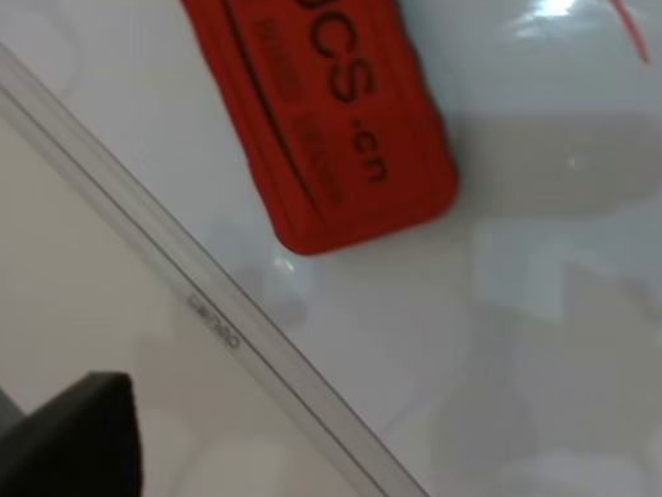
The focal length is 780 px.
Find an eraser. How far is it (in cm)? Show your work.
Location: (307, 67)
Endpoints: (219, 85), (401, 16)
Apparent size = sqrt((401 - 219)**2 + (85 - 16)**2) = 195 px
Actual size ~ 5.7 cm
Distance = focal length * actual size / apparent size = 780 * 5.7 / 195 = 22.8 cm
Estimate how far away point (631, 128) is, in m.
0.237
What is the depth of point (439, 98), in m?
0.241
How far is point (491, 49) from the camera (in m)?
0.237
